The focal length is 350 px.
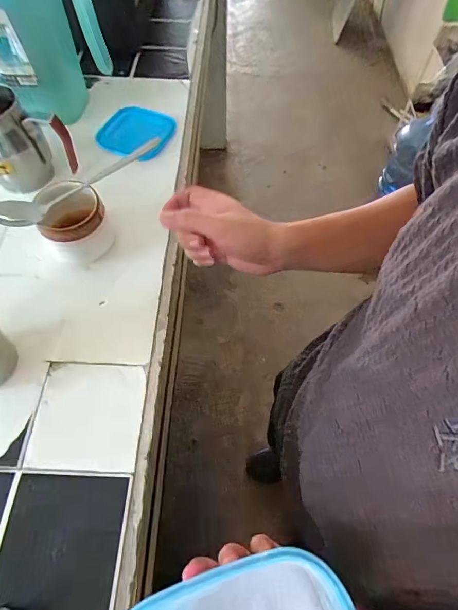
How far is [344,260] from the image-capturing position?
383 mm

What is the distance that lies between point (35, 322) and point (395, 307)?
34.7 cm

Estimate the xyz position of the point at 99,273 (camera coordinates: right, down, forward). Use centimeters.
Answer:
(-15.1, -3.7, 41.2)

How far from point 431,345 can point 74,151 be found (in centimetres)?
45.2

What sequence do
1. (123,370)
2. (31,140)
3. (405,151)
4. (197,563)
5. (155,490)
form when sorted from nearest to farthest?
1. (197,563)
2. (155,490)
3. (123,370)
4. (31,140)
5. (405,151)

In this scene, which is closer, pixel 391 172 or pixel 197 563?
pixel 197 563

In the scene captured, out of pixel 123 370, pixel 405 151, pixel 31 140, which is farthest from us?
pixel 405 151

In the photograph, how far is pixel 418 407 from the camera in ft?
0.671

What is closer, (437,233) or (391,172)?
(437,233)

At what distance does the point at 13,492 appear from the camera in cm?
30.5

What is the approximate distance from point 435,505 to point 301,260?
24.7 centimetres

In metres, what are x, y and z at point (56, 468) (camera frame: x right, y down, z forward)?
(-0.152, 0.145, 0.313)

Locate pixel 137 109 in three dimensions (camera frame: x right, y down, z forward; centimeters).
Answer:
(-13.9, -29.7, 53.8)

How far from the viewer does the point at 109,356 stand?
0.364 metres

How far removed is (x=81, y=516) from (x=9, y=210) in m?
0.290

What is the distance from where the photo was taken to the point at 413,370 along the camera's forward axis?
206 mm

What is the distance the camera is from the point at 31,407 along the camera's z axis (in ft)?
1.102

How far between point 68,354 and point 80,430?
3.15 inches

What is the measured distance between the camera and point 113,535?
0.956 ft

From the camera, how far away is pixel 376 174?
7.378 ft

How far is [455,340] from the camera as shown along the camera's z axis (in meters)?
0.182

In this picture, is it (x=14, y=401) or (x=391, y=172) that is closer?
(x=14, y=401)

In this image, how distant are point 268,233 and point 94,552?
31.4 cm
